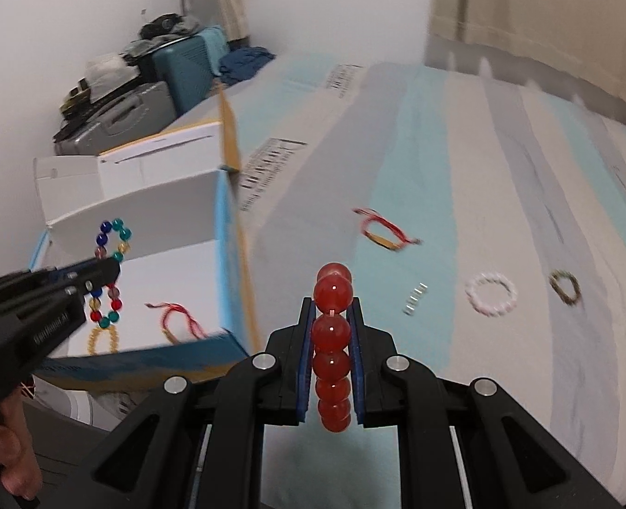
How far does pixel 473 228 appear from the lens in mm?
404

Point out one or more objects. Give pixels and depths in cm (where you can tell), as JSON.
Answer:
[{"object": "striped bed", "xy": [535, 195], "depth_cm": 44.8}, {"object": "red bead bracelet", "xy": [333, 334]}, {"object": "white bead bracelet", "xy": [491, 293]}, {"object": "dark bead bracelet", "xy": [565, 285]}]

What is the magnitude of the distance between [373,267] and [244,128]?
560mm

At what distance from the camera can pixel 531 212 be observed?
1.367ft

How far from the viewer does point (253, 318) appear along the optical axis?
343 mm

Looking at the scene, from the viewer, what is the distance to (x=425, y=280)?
35.1 centimetres

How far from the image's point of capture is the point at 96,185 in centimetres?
49.6

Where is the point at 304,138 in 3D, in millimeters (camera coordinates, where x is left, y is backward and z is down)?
(23, -637, -273)

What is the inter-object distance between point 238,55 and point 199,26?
0.235 meters

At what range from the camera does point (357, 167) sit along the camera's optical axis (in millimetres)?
537

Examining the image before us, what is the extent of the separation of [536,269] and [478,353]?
0.179 meters

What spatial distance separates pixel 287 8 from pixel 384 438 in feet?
4.714

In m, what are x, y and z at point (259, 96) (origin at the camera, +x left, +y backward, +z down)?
(0.192, -0.859, -0.531)

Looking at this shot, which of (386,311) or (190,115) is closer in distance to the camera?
(386,311)

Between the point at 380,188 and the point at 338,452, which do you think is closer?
the point at 338,452

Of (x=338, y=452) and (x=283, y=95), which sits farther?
(x=283, y=95)

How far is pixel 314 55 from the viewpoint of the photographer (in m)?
1.016

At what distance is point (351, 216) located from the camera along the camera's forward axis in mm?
441
